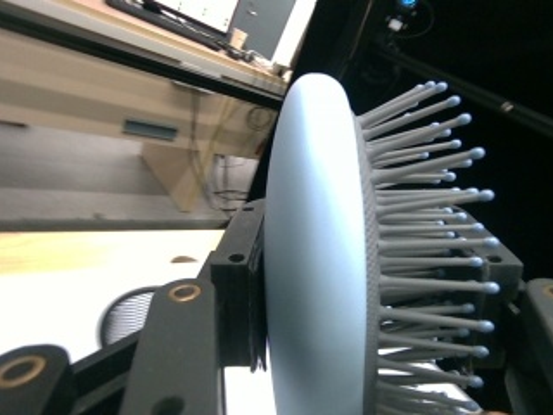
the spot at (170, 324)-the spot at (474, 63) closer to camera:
the spot at (170, 324)
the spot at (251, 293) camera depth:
3.3 in
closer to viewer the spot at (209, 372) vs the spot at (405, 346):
the spot at (209, 372)
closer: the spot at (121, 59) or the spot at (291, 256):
the spot at (291, 256)
